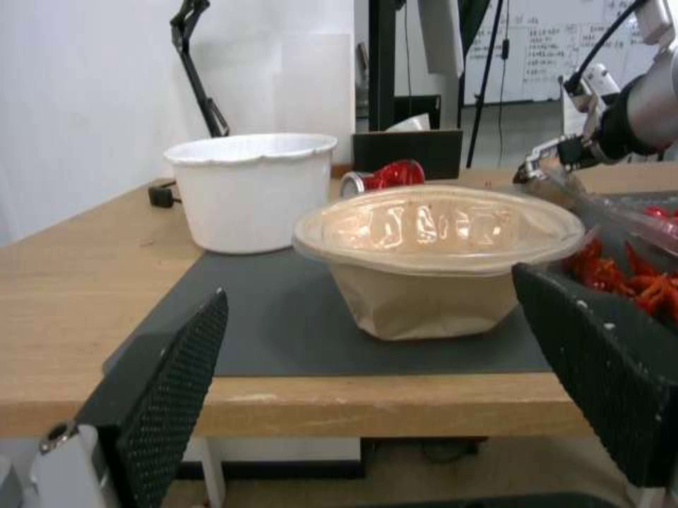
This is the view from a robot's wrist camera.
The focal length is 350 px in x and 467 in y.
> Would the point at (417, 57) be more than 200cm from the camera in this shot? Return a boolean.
true
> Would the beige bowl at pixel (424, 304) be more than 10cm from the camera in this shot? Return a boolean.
true
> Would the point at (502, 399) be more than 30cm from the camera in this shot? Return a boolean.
false
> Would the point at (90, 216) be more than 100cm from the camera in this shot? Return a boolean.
false
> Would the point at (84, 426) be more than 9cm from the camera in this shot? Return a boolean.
false
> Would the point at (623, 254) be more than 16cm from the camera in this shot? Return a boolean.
true
